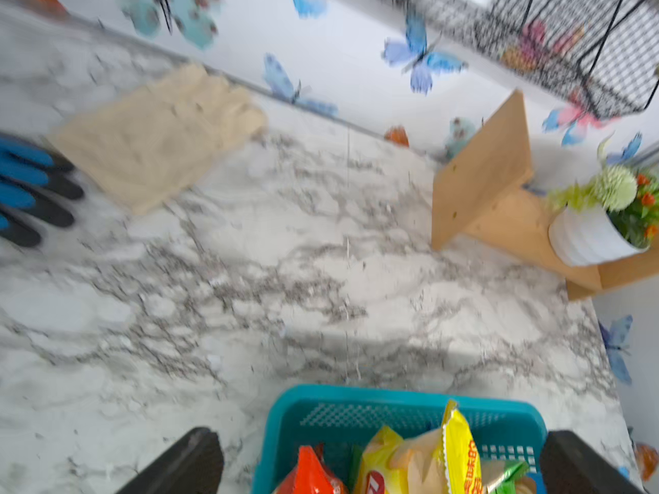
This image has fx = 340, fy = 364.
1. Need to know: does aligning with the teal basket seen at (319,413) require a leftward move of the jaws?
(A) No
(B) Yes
(B) Yes
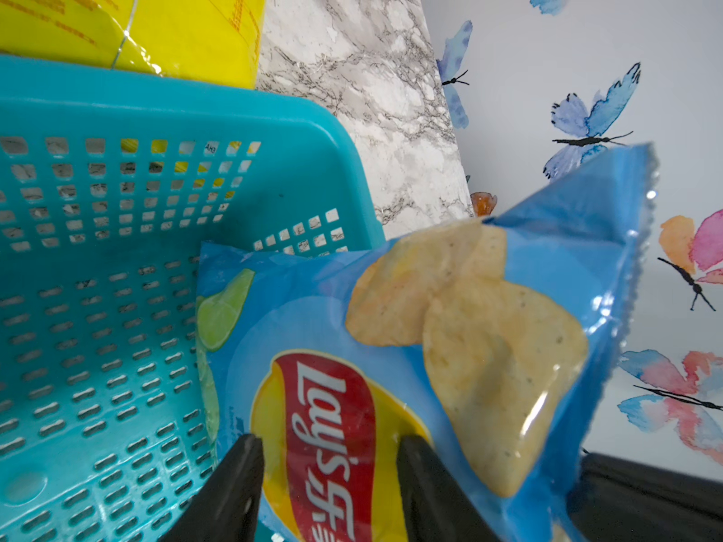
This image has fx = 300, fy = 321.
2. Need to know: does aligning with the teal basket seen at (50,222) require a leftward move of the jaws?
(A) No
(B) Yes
(B) Yes
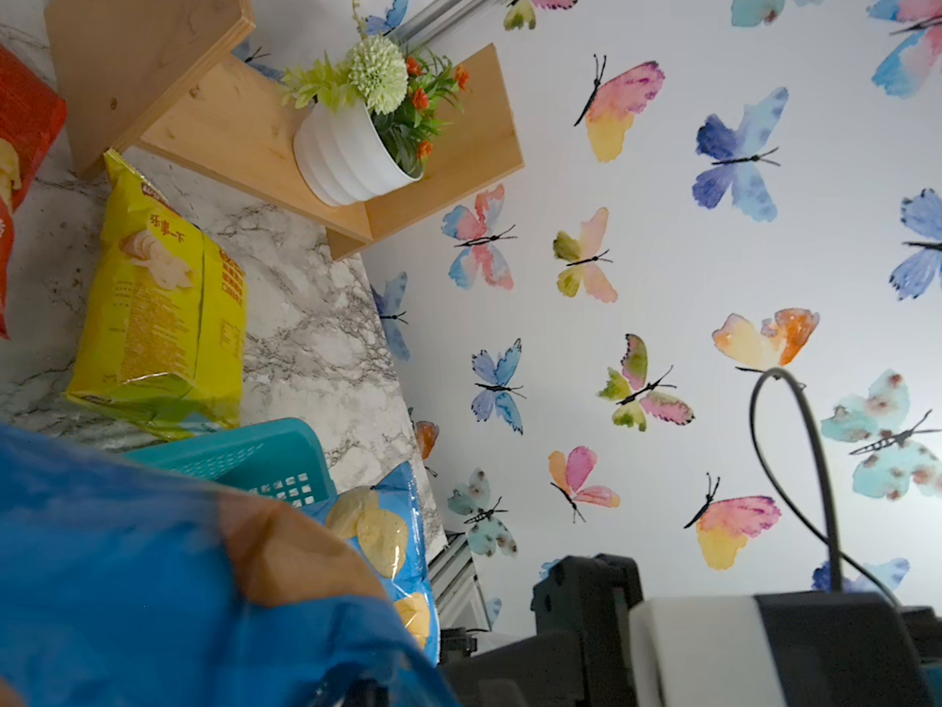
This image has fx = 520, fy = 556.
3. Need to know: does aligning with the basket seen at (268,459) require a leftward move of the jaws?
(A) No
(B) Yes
(B) Yes
